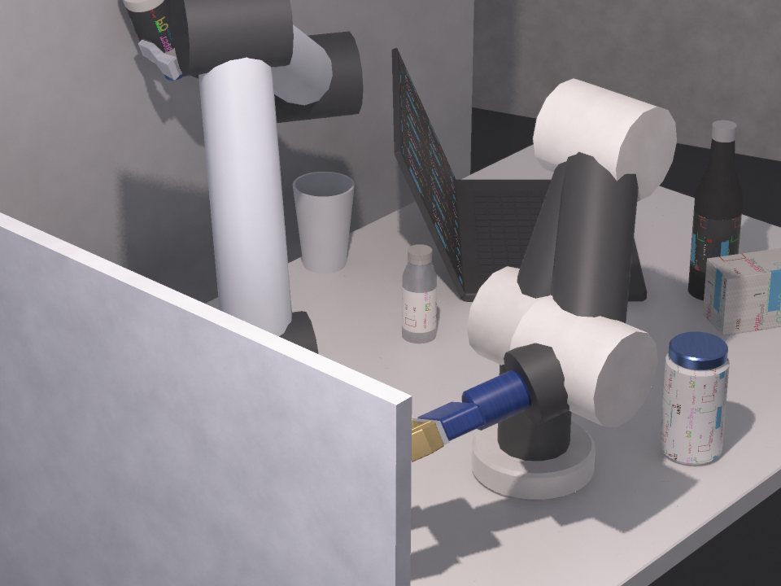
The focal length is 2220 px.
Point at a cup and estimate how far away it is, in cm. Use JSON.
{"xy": [324, 219], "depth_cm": 284.2}
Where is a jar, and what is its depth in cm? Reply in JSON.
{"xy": [694, 398], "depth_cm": 242.9}
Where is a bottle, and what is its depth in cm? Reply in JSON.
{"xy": [716, 207], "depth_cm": 276.0}
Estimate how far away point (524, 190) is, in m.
3.087
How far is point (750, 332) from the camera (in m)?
2.750
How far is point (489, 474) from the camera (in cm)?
241.7
